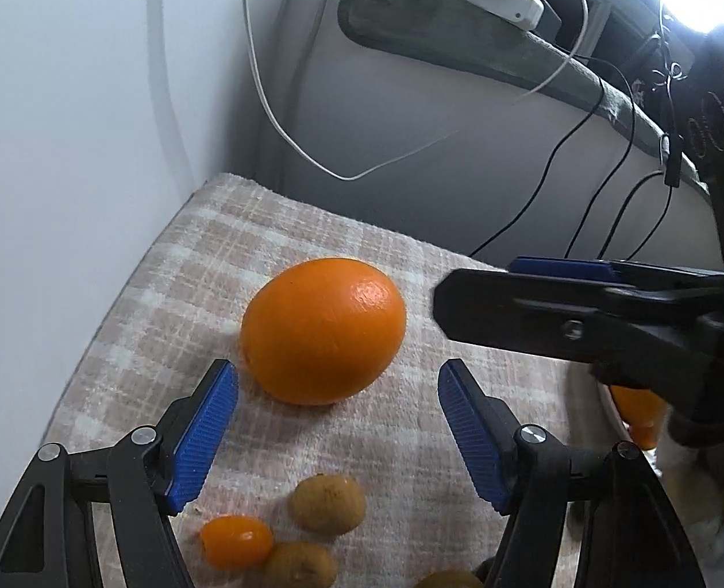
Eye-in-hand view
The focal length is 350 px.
depth reading for point (x=612, y=323) - 6.1 cm
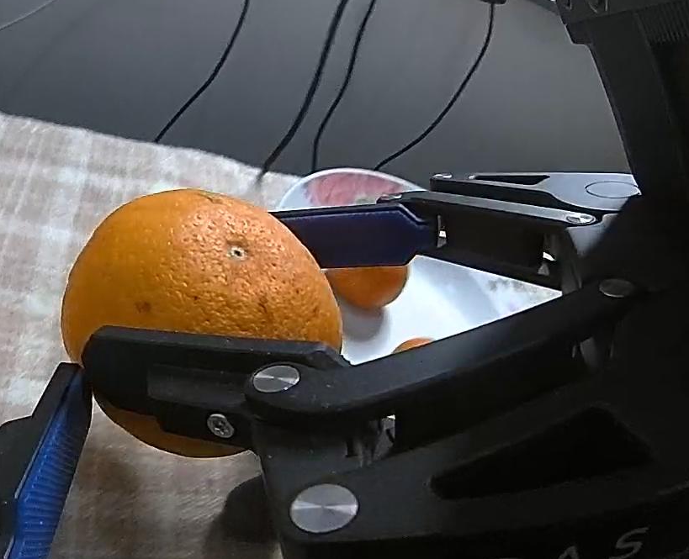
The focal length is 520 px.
depth reading for point (x=150, y=68) - 36.9 cm
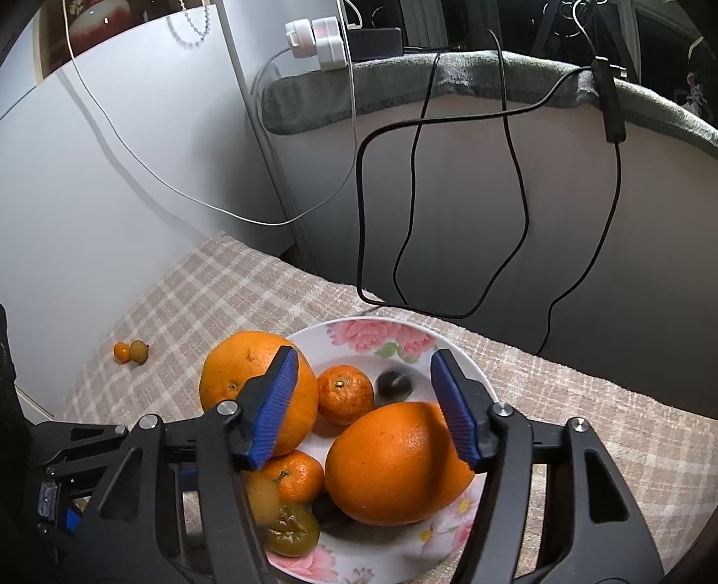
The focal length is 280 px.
depth reading for point (x=329, y=83) - 26.4 cm
